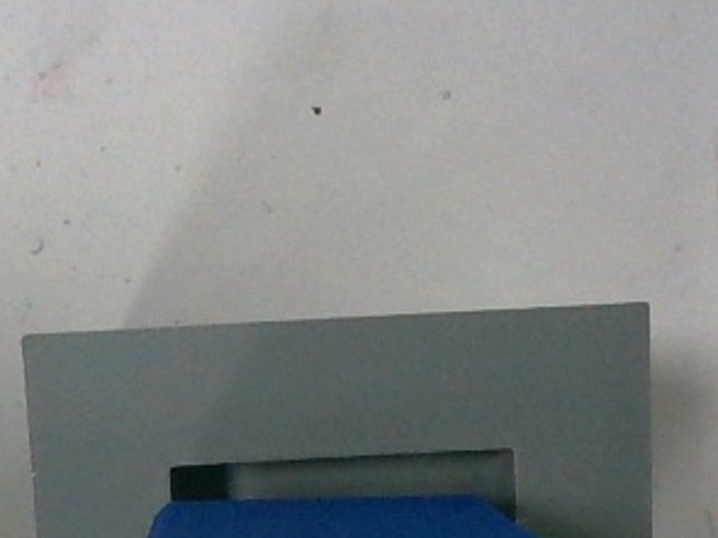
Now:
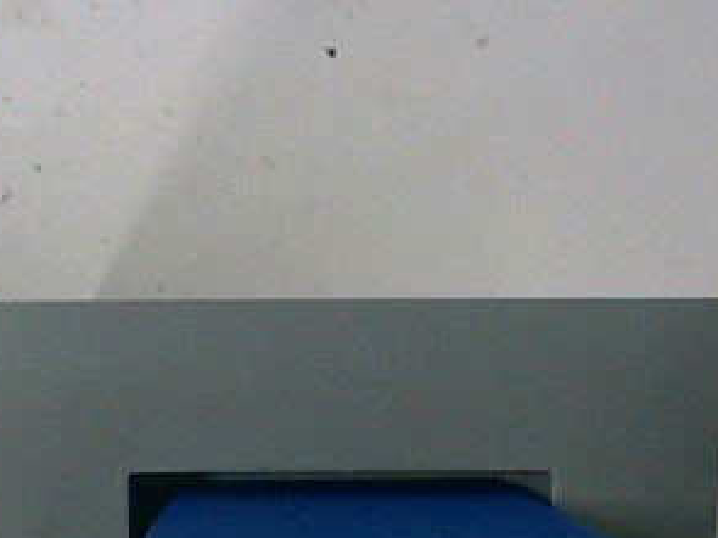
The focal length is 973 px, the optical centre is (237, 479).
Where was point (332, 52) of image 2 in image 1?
[317, 110]
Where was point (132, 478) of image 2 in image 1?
[173, 472]
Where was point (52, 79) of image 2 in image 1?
[76, 144]
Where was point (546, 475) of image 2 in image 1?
[510, 457]
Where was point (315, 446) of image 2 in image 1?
[321, 440]
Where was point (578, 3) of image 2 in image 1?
[528, 57]
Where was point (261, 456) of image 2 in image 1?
[278, 450]
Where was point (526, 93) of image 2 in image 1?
[488, 136]
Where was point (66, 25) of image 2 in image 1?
[87, 98]
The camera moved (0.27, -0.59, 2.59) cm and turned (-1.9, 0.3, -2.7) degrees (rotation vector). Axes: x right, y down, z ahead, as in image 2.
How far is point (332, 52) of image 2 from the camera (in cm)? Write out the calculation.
In image 1: (317, 110)
Lens distortion: small
With the camera's turn undone = (317, 110) rotated by (1.9, -0.3, 2.7) degrees = (331, 77)
Parallax in y = 77 - 52 = 25 px
Pixels from centre = 77 - 479 = -402 px
Depth = (focal length · move down - pixels from centre · move ahead) / parallax = (973 · (-0.59) - (-402) · 2.59) / 25 = (-574.07 - (-1041.18)) / 25 = 467.11 / 25 = 18.7 cm
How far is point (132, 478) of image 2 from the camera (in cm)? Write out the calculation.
In image 1: (173, 472)
Lens distortion: small
With the camera's turn undone = (173, 472) rotated by (1.9, -0.3, 2.7) degrees = (169, 437)
Parallax in y = 437 - 478 = -41 px
Pixels from centre = 437 - 479 = -42 px
Depth = (focal length · move down - pixels from centre · move ahead) / parallax = (973 · (-0.59) - (-42) · 2.59) / (-41) = (-574.07 - (-108.78)) / (-41) = -465.29 / (-41) = 11.3 cm
